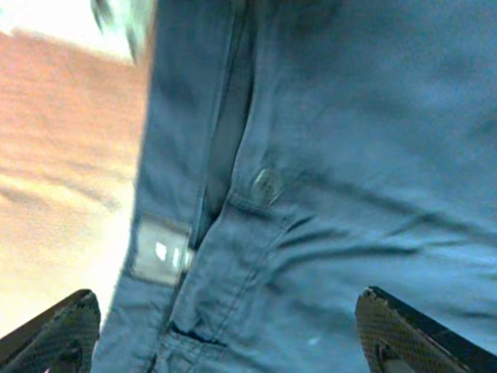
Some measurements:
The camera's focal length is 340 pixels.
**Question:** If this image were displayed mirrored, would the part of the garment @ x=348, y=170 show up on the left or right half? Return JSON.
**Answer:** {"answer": "left"}

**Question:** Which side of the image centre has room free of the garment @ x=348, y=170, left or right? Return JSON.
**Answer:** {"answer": "left"}

